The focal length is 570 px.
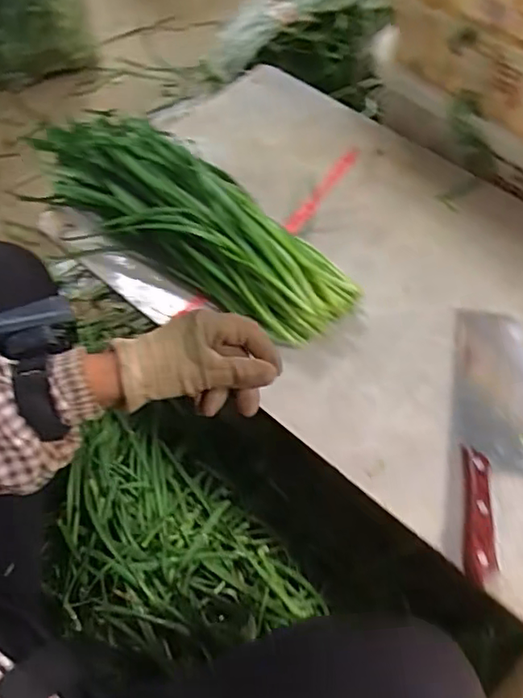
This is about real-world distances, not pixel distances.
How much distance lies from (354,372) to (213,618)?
30.6 cm

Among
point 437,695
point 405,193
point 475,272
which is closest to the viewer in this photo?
point 437,695

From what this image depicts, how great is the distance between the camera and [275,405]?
1.858 ft

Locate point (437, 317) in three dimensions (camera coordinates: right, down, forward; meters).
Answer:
(0.192, -0.034, 0.626)

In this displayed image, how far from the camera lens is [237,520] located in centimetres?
68.5

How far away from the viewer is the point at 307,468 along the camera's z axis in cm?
77.6

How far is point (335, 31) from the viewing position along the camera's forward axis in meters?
1.042

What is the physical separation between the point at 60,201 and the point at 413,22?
485 mm

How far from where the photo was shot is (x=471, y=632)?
71.3cm

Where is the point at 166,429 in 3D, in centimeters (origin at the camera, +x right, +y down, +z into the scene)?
(-13.2, 11.2, 79.2)

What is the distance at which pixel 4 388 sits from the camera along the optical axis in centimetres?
39.7

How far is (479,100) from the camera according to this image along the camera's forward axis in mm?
689

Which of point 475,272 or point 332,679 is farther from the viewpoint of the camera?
point 475,272

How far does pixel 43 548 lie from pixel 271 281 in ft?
1.422

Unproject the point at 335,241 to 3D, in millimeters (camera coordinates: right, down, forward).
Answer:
(89, -128, 689)

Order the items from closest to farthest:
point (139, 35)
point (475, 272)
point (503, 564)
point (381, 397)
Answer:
1. point (503, 564)
2. point (381, 397)
3. point (475, 272)
4. point (139, 35)

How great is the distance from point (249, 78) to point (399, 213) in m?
0.325

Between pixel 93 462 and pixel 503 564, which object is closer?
pixel 503 564

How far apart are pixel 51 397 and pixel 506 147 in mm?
614

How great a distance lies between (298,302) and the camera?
57.5 cm

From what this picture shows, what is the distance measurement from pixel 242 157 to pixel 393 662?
61.5 centimetres

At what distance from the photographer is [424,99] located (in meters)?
0.778

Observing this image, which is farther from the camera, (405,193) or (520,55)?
(405,193)
